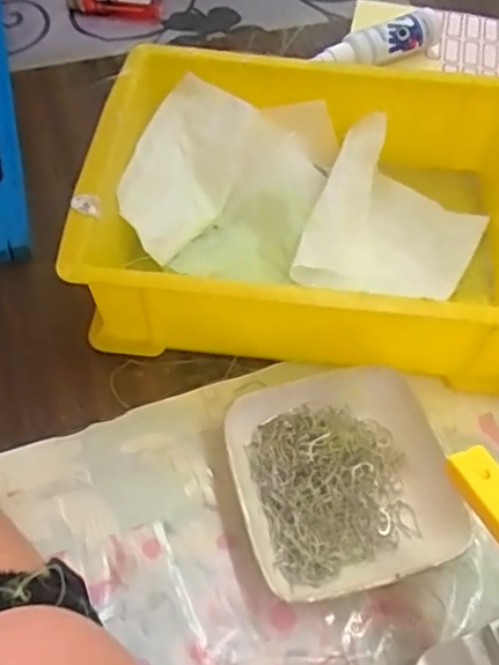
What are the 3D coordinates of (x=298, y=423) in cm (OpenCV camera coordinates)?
(2.4, 4.4, 33.5)

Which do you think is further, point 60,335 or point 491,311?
point 60,335

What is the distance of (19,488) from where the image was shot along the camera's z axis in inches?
12.91

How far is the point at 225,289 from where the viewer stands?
30.1 cm

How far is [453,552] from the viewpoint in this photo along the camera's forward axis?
299 mm

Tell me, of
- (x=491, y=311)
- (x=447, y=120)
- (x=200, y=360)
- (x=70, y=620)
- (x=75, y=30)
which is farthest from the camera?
(x=75, y=30)

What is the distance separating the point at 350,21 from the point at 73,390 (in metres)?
0.371

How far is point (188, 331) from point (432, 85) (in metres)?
0.204

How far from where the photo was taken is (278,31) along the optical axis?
526mm

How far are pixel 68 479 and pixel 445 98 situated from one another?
0.298 m

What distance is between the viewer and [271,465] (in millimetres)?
324

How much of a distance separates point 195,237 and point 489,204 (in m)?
0.187

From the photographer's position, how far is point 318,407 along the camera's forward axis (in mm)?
344

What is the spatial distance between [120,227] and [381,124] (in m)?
0.168

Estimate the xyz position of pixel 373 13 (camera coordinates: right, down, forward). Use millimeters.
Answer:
(101, -260, 534)

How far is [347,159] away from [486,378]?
0.144 meters

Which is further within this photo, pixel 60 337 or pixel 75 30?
pixel 75 30

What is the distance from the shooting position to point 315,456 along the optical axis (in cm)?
32.7

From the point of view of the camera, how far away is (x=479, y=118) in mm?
405

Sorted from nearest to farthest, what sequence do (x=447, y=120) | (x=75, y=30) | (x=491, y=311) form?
(x=491, y=311), (x=447, y=120), (x=75, y=30)

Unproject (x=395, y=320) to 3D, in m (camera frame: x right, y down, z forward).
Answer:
(0.066, -0.005, 0.309)

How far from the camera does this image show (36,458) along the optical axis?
1.106 ft

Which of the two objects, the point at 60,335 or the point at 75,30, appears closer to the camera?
the point at 60,335
